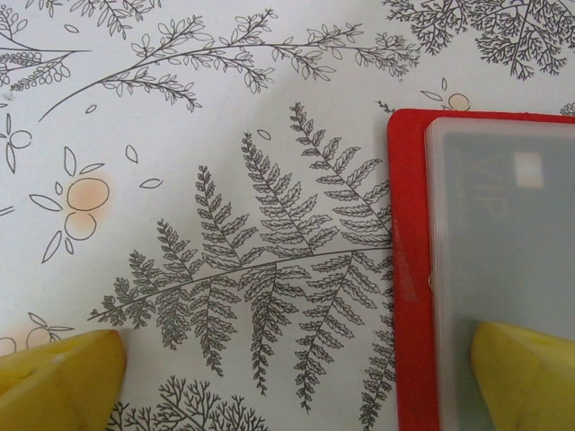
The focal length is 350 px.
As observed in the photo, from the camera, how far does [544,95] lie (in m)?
0.122

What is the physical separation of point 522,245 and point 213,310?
0.091m

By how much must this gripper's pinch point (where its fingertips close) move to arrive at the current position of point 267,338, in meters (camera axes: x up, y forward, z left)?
(0.000, 0.005, 0.008)

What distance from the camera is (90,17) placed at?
12.5 cm

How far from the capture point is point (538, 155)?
0.106 m

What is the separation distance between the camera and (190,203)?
108 mm

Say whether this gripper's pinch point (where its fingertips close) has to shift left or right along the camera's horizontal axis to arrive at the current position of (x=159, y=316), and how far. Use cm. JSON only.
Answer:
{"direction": "left", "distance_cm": 3.9}

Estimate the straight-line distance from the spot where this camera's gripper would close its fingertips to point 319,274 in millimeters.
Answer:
21

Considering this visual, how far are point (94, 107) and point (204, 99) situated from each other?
0.120 ft

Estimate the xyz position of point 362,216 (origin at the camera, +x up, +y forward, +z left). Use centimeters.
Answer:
(0.0, 10.9, -2.2)

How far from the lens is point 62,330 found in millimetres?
98

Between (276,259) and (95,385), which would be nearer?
(95,385)

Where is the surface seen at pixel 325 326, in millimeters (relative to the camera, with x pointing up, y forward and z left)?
(-32, 100, -10)

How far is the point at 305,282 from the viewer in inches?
4.06

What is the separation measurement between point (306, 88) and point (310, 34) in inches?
0.89

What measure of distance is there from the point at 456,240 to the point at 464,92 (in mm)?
55

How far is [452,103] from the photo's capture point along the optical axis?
0.394 feet

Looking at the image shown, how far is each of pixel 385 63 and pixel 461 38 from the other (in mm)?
31

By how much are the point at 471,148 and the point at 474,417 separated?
0.076 m

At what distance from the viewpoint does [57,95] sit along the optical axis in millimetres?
116

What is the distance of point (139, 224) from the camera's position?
0.106 meters

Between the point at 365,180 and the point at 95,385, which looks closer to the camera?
the point at 95,385

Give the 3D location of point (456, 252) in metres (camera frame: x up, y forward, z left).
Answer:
(-0.011, 0.102, -0.049)

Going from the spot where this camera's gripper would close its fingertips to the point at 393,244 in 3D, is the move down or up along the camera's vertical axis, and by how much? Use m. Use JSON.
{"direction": "up", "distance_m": 0.026}

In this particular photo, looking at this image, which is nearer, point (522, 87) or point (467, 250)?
point (467, 250)
